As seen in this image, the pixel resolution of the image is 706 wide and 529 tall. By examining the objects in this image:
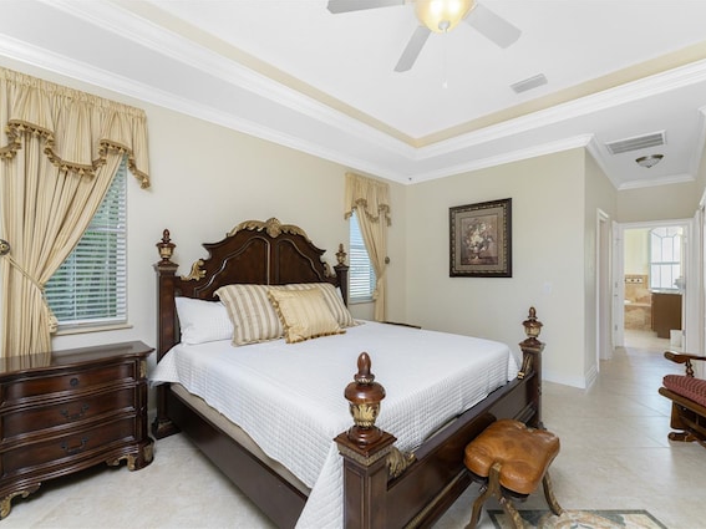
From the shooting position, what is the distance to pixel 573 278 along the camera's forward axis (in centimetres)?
372

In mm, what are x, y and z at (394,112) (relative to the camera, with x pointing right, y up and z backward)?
(440, 1618, -3644)

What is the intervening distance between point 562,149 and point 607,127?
455mm

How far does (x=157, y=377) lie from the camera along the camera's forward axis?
2.50 metres

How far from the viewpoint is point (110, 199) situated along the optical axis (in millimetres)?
2640

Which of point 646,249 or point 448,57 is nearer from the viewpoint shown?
point 448,57

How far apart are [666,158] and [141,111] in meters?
5.80

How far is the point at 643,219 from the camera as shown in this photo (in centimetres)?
529

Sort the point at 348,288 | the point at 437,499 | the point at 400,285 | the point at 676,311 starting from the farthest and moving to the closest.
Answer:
the point at 676,311 → the point at 400,285 → the point at 348,288 → the point at 437,499

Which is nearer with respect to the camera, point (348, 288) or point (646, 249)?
point (348, 288)

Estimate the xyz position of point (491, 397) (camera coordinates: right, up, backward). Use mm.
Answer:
(855, -823, -2107)

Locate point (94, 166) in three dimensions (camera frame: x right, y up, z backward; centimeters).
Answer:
(-185, 70, -248)

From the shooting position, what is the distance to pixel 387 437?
122 cm

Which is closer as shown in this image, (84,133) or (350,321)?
(84,133)

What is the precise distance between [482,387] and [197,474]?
187 centimetres

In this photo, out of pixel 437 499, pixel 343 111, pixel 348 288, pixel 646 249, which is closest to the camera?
pixel 437 499

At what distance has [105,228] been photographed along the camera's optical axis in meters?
2.61

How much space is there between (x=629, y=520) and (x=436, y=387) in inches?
47.9

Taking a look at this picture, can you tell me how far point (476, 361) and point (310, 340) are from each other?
4.08ft

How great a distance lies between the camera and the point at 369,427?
1.19 meters

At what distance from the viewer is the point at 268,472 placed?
62.2 inches

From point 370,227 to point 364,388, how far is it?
11.8 feet

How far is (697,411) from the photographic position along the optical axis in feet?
7.67
